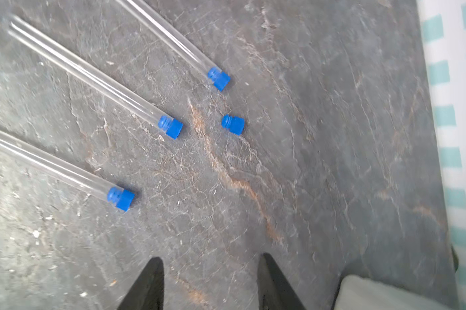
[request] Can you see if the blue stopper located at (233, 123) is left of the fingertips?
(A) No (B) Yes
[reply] A
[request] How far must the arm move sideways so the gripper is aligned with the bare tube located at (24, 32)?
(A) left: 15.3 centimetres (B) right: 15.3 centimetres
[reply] A
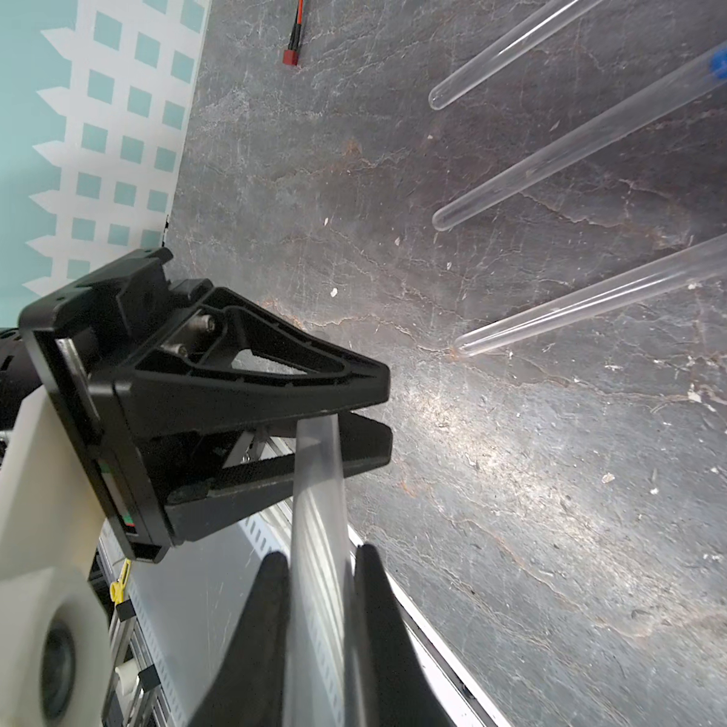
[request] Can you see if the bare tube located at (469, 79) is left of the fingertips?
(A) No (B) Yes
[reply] A
